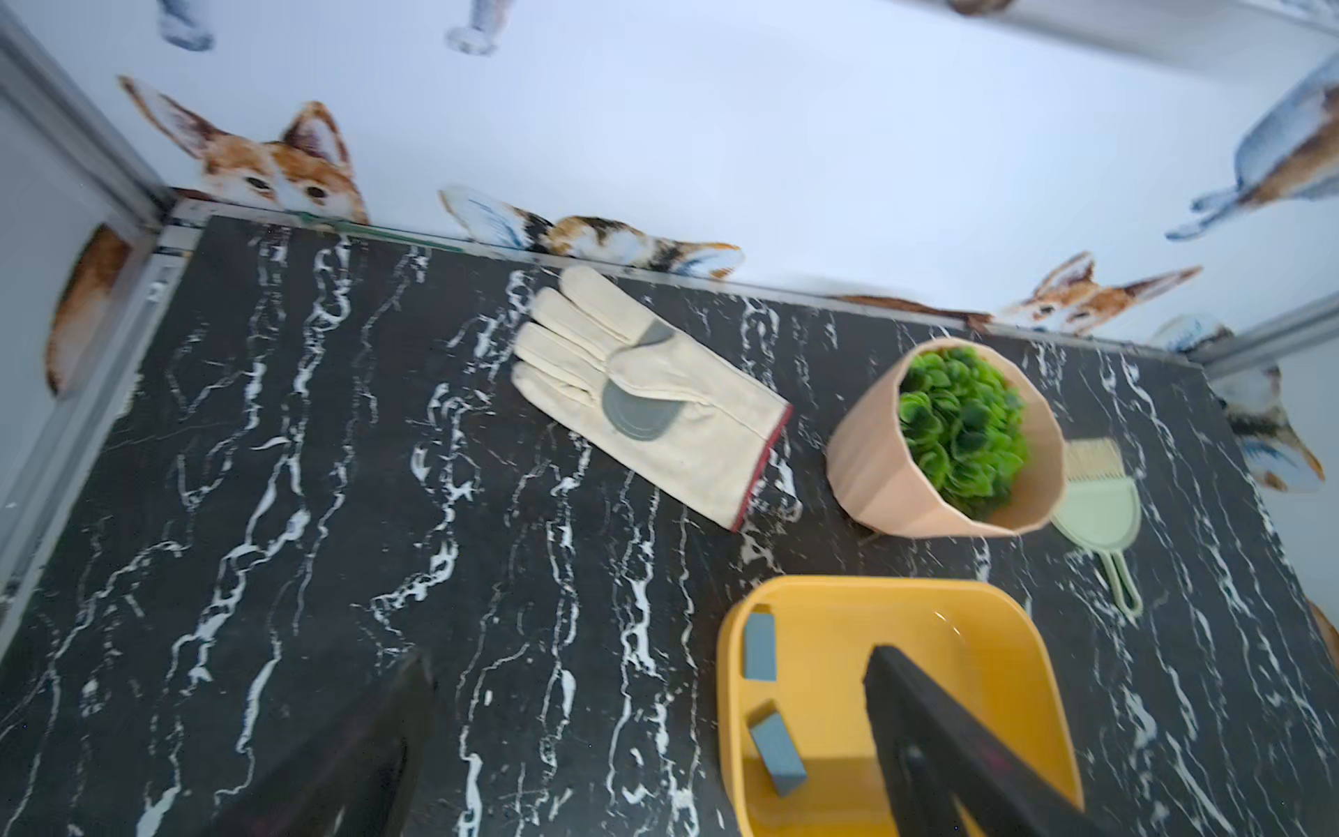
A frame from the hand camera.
Tell me how wide the cream work glove is.
[A] 5.7 cm
[B] 12.6 cm
[C] 2.6 cm
[B]
What is the longest dimension of the cream work glove?
[A] 43.7 cm
[B] 23.8 cm
[B]
how far apart the blue eraser at pixel (769, 734) and the cream work glove at pixel (616, 373)
[A] 116.7 cm
[B] 45.3 cm
[C] 28.2 cm
[D] 72.7 cm
[C]
